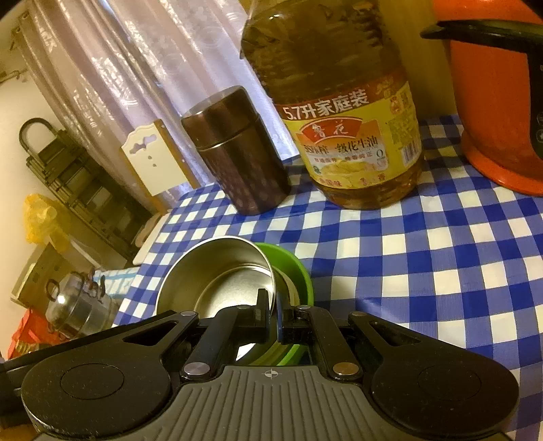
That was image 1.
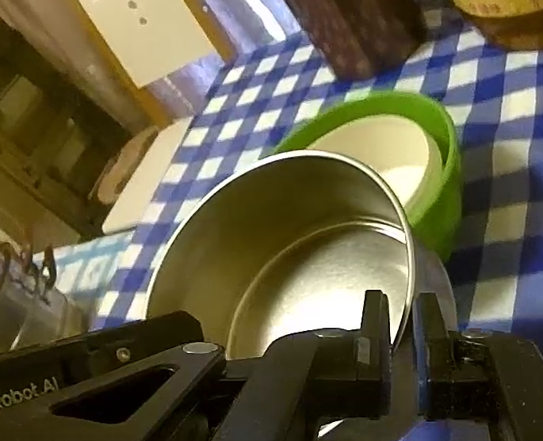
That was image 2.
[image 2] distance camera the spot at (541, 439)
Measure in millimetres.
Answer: roughly 62 mm
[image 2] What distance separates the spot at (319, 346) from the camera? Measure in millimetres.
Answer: roughly 104 mm
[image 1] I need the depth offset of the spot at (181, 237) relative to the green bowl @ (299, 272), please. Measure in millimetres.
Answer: roughly 275 mm
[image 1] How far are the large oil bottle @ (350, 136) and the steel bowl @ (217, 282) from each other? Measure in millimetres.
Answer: roughly 192 mm
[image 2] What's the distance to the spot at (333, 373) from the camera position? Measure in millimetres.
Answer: roughly 99 mm
